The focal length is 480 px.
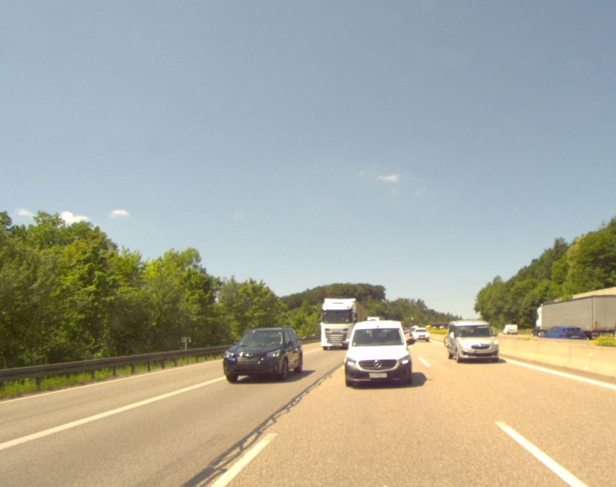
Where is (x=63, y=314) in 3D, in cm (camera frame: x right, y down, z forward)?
(-1121, 355, 2460)

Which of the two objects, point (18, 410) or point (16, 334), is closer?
point (18, 410)

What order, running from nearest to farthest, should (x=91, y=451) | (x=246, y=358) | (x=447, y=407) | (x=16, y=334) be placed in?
1. (x=91, y=451)
2. (x=447, y=407)
3. (x=246, y=358)
4. (x=16, y=334)

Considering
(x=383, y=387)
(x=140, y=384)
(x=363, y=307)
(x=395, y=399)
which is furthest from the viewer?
(x=363, y=307)

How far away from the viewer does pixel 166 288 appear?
3795 centimetres

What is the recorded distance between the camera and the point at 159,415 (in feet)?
33.4

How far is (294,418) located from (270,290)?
51438 millimetres

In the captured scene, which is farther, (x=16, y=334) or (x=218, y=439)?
(x=16, y=334)

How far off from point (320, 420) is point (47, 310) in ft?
56.1

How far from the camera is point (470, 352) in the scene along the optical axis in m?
19.0

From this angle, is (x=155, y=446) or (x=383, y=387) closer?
(x=155, y=446)

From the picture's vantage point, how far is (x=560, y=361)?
15.3m

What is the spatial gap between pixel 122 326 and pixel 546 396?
3180 centimetres

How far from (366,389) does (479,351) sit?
28.9 ft

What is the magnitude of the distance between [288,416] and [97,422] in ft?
12.0

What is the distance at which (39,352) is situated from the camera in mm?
20965

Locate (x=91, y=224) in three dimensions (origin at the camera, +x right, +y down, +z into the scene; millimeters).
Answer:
(-21883, -1396, 55974)

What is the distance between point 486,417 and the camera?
7.75 meters

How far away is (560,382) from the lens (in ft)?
39.1

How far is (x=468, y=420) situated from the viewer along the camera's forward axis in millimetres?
7656

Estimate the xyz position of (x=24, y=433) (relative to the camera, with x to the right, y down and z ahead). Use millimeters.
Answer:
(-4893, 3401, 8920)

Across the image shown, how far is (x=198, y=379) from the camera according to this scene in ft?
57.1

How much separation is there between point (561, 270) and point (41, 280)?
73799 millimetres
